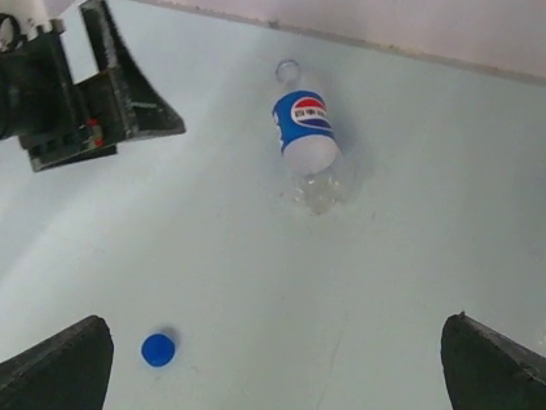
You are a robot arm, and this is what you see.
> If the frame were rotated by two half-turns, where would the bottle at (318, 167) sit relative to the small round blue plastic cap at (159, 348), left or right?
Right.
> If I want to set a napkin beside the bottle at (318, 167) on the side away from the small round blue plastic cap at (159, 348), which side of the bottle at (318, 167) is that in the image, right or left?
Right.
